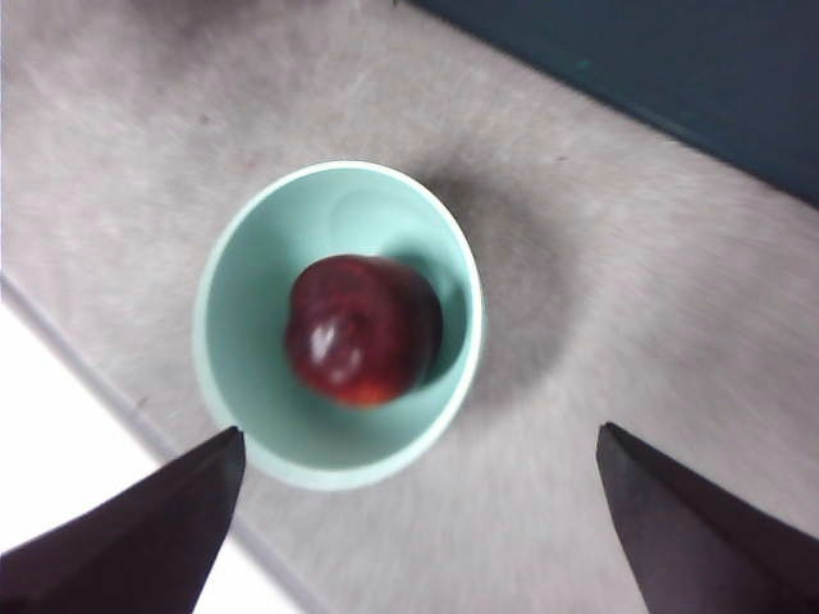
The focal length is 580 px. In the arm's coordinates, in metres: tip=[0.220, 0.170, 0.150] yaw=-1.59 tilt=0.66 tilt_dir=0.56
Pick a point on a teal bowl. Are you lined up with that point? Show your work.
Teal bowl: pixel (325, 210)
Spot straight below the gripper: (538, 425)
Error right in the image: about -0.086 m
Error up in the image: about 0.093 m
Image right, in the arm's axes = (cos(yaw), sin(yaw)) = (cos(-1.59), sin(-1.59)) = (-0.019, -1.000)
Image up, in the arm's axes = (-sin(yaw), cos(yaw)) = (1.000, -0.019)
Move = error right * image right + error up * image up = -0.086 * (-0.019, -1.000) + 0.093 * (1.000, -0.019) = (0.095, 0.084) m
Goal = tip + move = (0.220, 0.170) + (0.095, 0.084) = (0.315, 0.254) m
Distance to move = sqrt(0.095^2 + 0.084^2) = 0.127 m
Lined up (within 0.02 m)? 0.127 >= 0.02, so no
